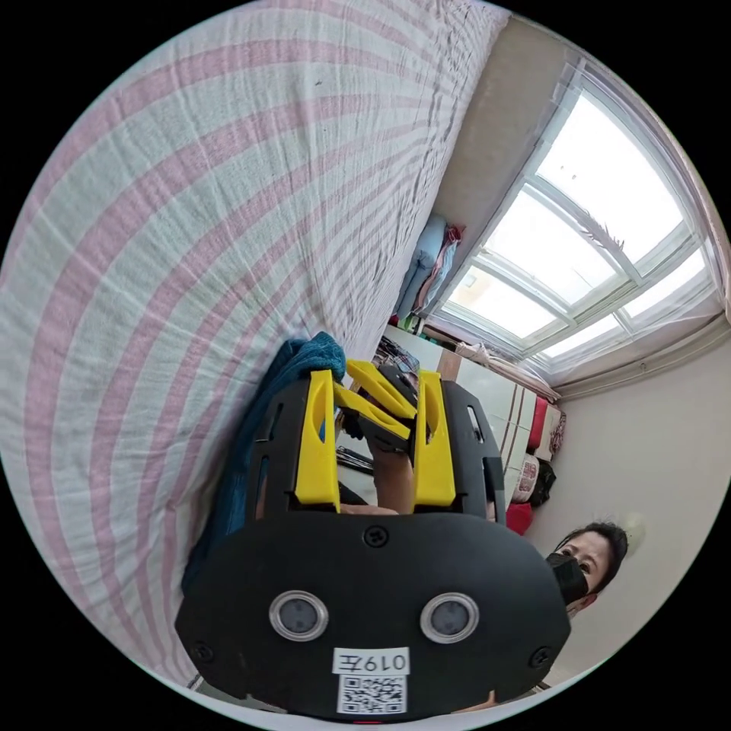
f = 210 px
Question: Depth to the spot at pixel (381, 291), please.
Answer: 656 mm

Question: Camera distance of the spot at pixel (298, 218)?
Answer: 126 mm

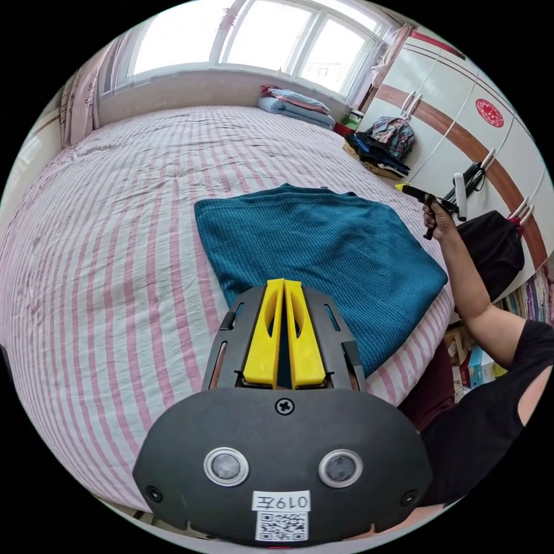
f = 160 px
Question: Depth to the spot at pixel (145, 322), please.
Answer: 161 mm

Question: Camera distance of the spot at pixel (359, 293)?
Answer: 244 mm

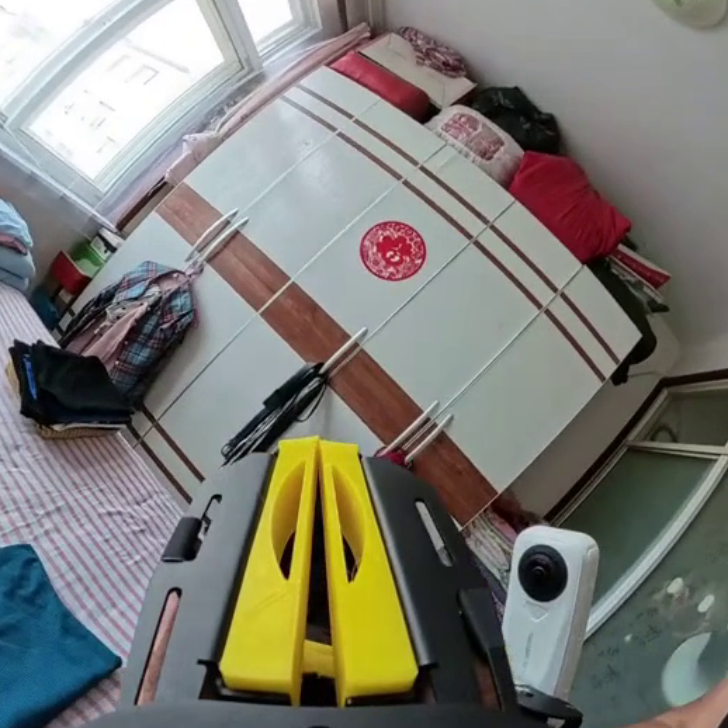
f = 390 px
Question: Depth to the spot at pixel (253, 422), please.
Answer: 1961 mm

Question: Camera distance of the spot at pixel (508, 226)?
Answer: 2179 mm

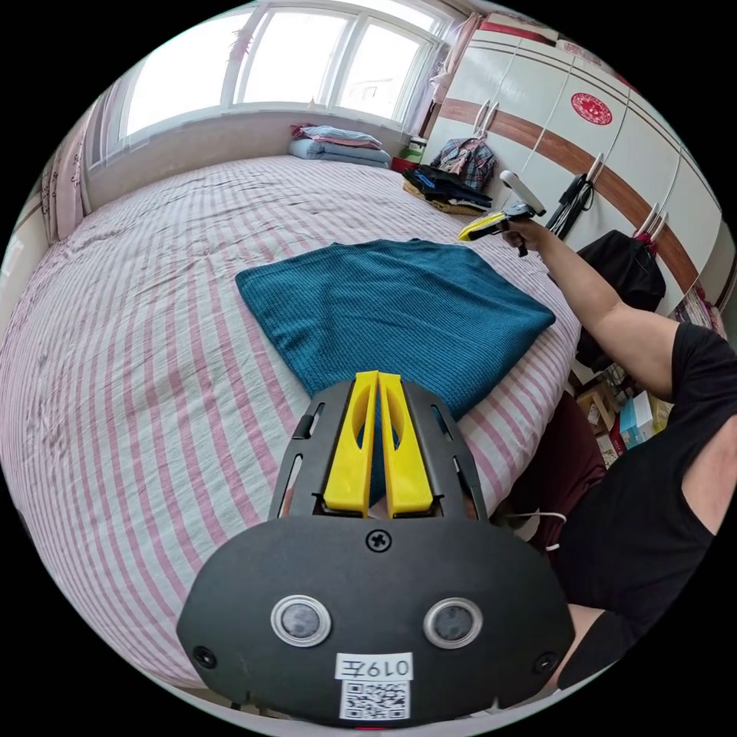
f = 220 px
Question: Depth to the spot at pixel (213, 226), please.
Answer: 384 mm

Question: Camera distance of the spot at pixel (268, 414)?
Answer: 213 mm

